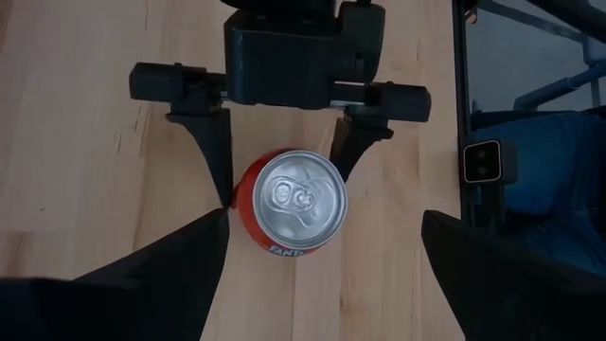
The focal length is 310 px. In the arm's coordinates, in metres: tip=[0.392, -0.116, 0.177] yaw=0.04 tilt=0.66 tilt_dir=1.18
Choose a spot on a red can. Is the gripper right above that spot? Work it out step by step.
Red can: at (291, 193)
Where the gripper would land: (290, 234)
Gap right in the picture: about 0.000 m
Gap up in the picture: about 0.022 m
Picture right, in the arm's axes = (cos(yaw), sin(yaw)) = (cos(0.04), sin(0.04)) = (0.999, 0.040)
Picture up, in the arm's axes = (-sin(yaw), cos(yaw)) = (-0.040, 0.999)
Move = gap right * picture right + gap up * picture up = 0.000 * (0.999, 0.040) + 0.022 * (-0.040, 0.999) = (-0.001, 0.022) m
Target = tip + move = (0.392, -0.116) + (-0.001, 0.022) = (0.391, -0.094) m
Length of the move = sqrt((-0.001)^2 + 0.022^2) = 0.022 m
Lined up (within 0.02 m)? 0.022 >= 0.02, so no
